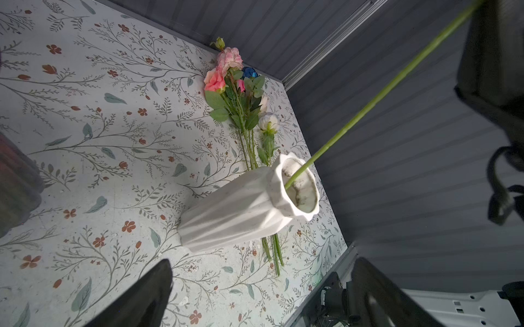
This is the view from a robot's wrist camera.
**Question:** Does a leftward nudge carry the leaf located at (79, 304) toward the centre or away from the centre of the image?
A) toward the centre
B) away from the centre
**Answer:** B

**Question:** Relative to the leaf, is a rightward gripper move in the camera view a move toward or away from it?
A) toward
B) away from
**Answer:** B

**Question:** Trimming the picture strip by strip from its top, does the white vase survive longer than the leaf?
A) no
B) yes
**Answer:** A

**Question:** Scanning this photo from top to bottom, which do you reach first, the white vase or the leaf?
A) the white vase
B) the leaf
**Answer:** A

